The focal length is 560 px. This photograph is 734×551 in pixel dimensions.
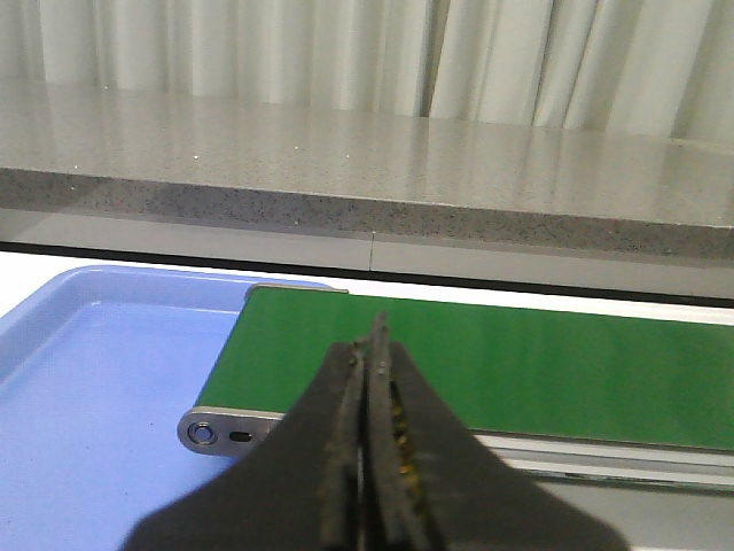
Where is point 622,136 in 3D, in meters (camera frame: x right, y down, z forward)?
(0.496, -0.223, 1.107)

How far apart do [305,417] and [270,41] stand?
108.0 centimetres

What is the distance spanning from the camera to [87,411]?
0.389 meters

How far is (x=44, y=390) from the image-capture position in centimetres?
40.4

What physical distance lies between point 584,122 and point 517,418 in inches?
38.43

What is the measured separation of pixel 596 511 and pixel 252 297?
0.875 feet

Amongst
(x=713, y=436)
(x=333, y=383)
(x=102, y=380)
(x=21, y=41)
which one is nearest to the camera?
(x=333, y=383)

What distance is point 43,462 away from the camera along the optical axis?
34.4 cm

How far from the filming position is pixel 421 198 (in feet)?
2.005

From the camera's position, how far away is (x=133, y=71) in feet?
3.603

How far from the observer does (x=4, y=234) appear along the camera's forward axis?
2.041 feet

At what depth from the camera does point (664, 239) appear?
1.979ft

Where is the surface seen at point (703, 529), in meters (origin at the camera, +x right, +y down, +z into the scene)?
(0.199, 0.166, 0.334)

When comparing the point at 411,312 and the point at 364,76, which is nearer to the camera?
the point at 411,312

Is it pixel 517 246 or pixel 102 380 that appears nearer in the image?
pixel 102 380

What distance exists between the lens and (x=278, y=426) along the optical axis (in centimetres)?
8.3

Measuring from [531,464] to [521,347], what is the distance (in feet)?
0.320

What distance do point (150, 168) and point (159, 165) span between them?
0.60 inches

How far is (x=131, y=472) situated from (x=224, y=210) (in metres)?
0.312

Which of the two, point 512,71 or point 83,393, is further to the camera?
point 512,71

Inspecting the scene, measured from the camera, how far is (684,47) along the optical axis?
109.3cm

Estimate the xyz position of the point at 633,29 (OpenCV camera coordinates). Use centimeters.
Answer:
(50.5, -41.9, 107.8)

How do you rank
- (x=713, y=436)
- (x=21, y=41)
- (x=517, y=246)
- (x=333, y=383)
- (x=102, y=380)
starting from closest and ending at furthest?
1. (x=333, y=383)
2. (x=713, y=436)
3. (x=102, y=380)
4. (x=517, y=246)
5. (x=21, y=41)
